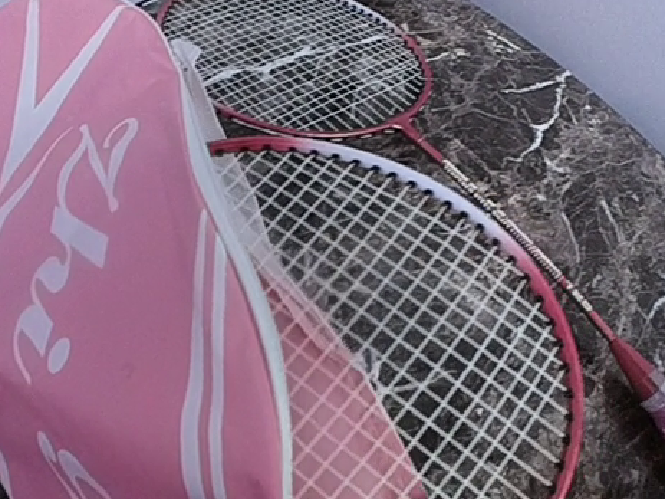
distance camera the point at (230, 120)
about 32.8cm
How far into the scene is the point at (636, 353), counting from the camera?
about 26.6cm
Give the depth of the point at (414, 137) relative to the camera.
about 33.0cm
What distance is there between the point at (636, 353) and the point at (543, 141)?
about 19.1cm
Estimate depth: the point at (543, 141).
about 38.1cm
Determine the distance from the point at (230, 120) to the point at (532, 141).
about 23.9cm
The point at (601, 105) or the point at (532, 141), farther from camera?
the point at (601, 105)
